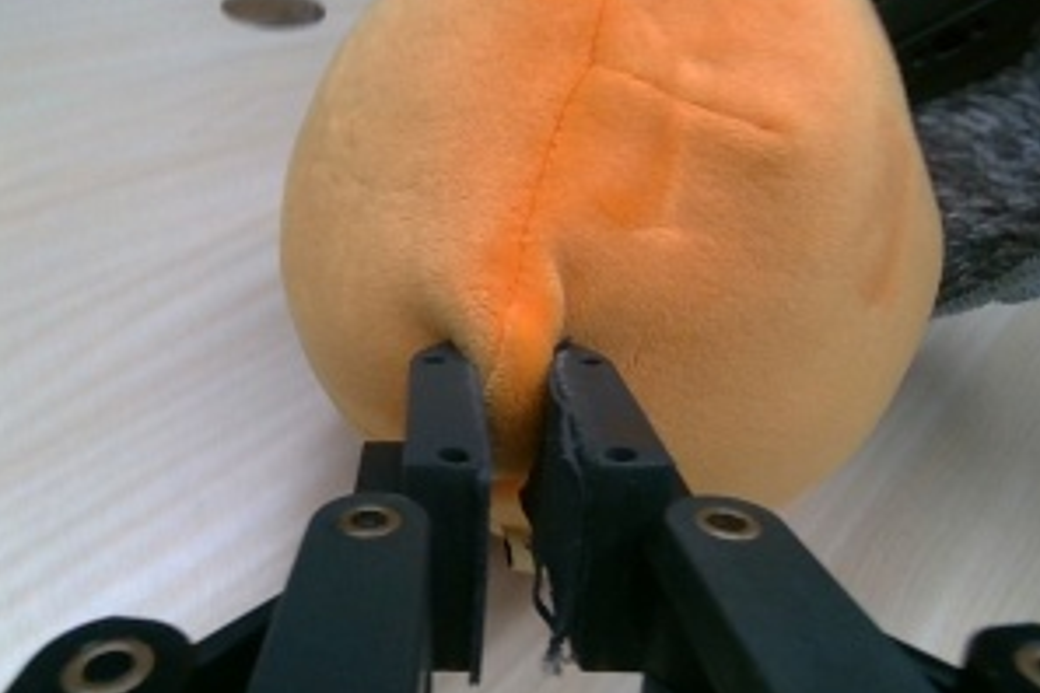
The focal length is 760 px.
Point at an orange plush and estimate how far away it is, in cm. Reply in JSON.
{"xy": [607, 166], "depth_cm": 9.9}
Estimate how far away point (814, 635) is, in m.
0.06
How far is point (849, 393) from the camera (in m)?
0.11
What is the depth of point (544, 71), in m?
0.10
